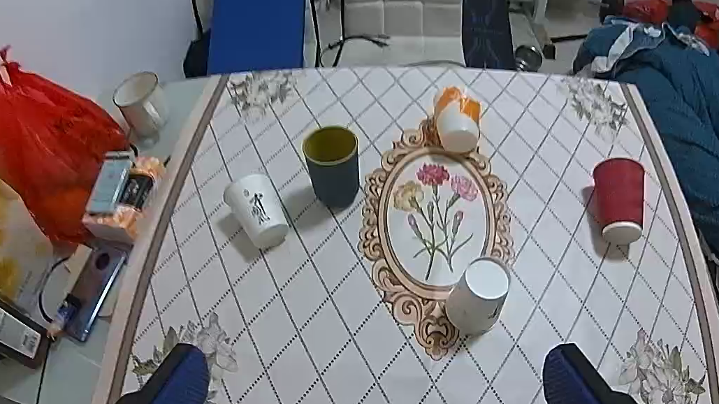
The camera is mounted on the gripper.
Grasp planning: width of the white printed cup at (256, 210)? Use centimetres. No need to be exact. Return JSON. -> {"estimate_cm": 6}
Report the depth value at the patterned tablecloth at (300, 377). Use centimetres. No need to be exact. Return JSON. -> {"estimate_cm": 48}
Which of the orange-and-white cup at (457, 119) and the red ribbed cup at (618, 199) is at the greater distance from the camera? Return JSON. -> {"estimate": "orange-and-white cup"}
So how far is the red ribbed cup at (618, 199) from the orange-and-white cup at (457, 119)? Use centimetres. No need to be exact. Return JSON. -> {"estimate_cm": 27}
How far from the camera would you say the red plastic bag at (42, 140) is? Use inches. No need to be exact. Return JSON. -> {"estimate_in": 20}
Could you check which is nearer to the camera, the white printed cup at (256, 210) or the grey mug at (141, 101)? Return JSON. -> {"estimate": "white printed cup"}
